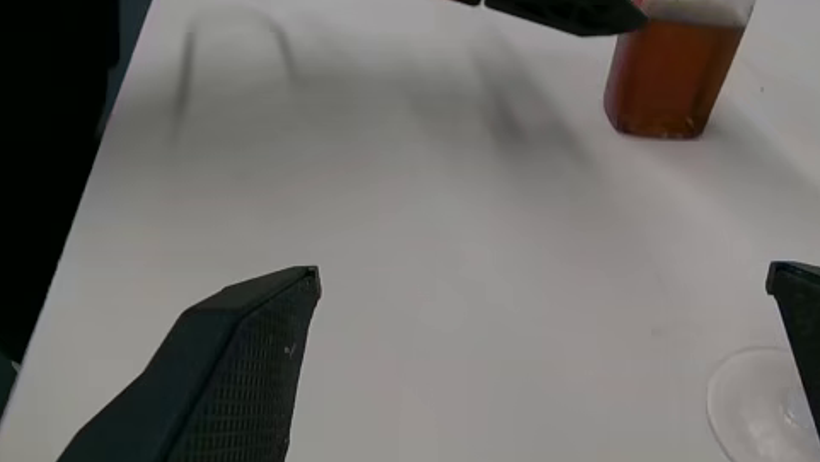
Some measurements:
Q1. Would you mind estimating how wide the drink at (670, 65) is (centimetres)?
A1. 5.6

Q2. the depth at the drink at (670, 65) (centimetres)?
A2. 33.6

